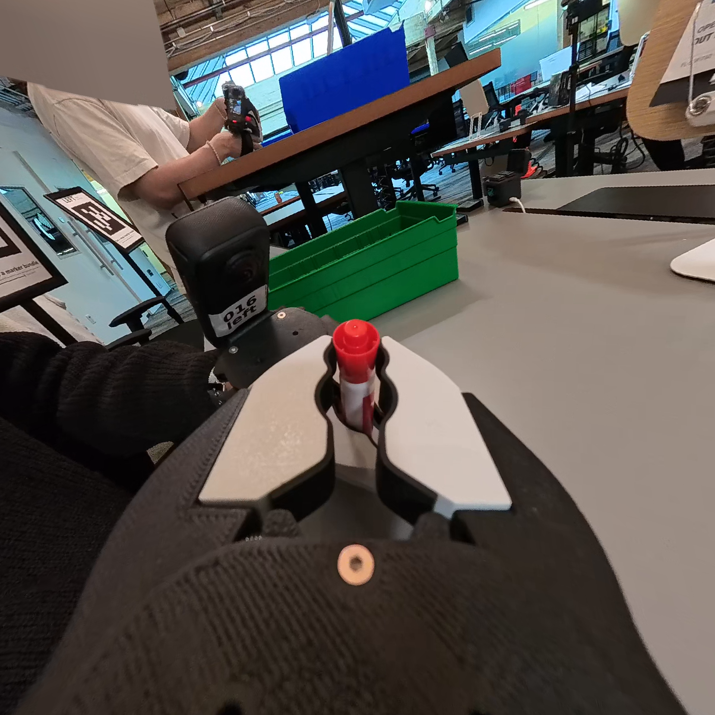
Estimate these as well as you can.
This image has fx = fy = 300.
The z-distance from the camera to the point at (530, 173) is 244.5 cm.
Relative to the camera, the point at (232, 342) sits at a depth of 19.8 cm.
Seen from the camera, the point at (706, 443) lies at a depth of 17.3 cm.
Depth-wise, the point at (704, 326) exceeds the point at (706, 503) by 8.3 cm.
